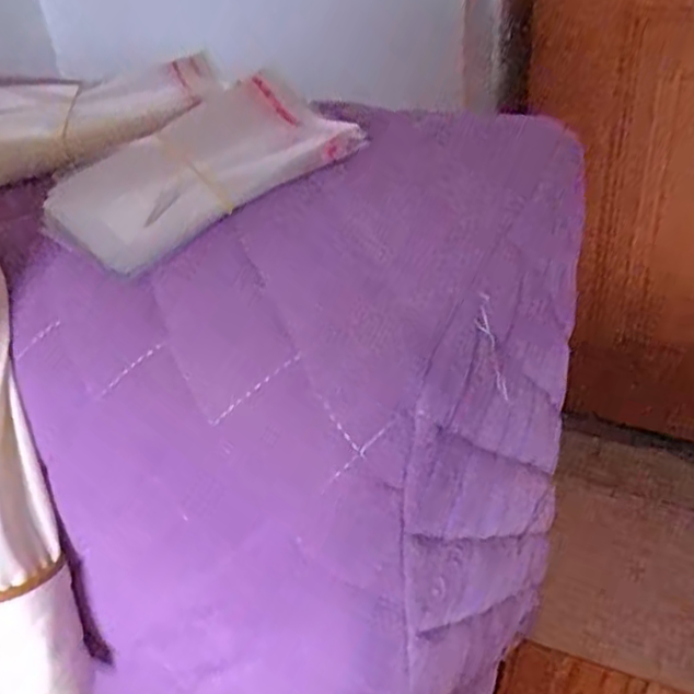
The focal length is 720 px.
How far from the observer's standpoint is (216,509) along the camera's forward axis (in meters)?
0.204

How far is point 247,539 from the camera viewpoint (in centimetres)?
20.1

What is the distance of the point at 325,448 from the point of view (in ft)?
0.590

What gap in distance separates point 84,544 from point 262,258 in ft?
0.379

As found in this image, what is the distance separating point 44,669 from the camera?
0.242 metres

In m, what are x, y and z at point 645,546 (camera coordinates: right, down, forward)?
(0.464, 0.310, 1.122)

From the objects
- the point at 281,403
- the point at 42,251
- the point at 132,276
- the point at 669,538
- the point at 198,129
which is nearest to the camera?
the point at 281,403

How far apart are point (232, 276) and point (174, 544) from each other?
0.084 metres

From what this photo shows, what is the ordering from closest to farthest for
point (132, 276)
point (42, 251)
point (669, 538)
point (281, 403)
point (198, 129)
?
point (281, 403)
point (132, 276)
point (42, 251)
point (198, 129)
point (669, 538)

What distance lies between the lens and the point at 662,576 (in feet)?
3.610

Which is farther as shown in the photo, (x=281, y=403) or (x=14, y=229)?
(x=14, y=229)

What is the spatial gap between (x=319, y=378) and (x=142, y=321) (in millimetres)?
66

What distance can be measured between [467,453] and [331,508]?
0.181ft

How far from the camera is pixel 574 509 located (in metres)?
1.209

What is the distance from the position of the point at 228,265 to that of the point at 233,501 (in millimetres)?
75

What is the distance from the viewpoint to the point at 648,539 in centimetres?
112.4

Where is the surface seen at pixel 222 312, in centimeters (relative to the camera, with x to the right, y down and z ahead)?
(-3.7, -1.0, 21.5)

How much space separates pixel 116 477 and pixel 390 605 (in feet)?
0.300

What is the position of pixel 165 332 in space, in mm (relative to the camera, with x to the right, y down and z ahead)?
(-54, -4, 215)

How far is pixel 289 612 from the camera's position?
20.4 centimetres

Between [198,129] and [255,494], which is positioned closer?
[255,494]

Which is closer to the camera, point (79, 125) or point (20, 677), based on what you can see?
point (20, 677)

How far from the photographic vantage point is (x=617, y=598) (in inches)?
43.64
